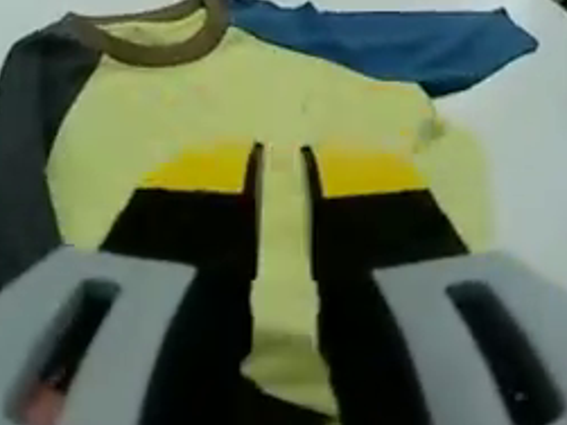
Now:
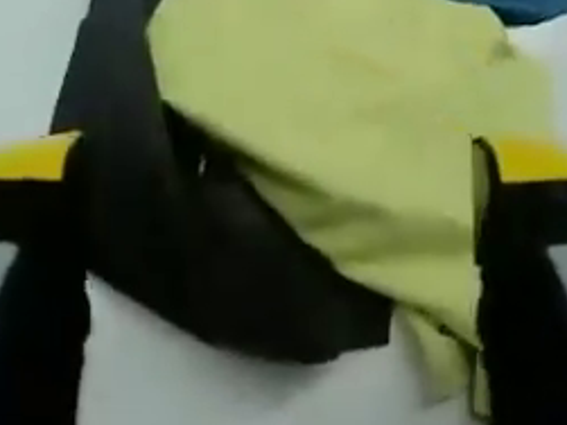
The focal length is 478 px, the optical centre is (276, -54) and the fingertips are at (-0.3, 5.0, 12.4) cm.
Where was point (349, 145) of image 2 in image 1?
[268, 268]
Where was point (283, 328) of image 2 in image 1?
out of view
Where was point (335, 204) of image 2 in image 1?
[262, 331]
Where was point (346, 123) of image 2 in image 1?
[264, 242]
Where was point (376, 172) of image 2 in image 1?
[298, 295]
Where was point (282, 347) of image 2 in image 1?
out of view
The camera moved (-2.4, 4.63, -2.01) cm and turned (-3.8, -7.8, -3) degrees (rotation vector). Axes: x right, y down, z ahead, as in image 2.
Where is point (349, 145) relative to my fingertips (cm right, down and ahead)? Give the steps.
Match in image 1: (268, 268)
Lens distortion: too large to triangulate
Depth by eye ~ 23.1 cm
Right of the camera ~ 3.8 cm
Down from the camera ~ 10.4 cm
Offset = (right, down, depth) - fingertips = (3.8, 10.4, 23.1) - (-0.3, 5.0, 12.4) = (4.1, 5.4, 10.7) cm
Is that point where the fingertips would close? no
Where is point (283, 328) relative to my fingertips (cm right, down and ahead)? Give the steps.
Match in image 1: out of view, so can't triangulate
Depth by eye ~ 14.9 cm
Right of the camera ~ 0.3 cm
Down from the camera ~ 15.7 cm
Offset = (right, down, depth) - fingertips = (0.3, 15.7, 14.9) - (-0.3, 5.0, 12.4) = (0.6, 10.7, 2.5) cm
Is that point where the fingertips would close? no
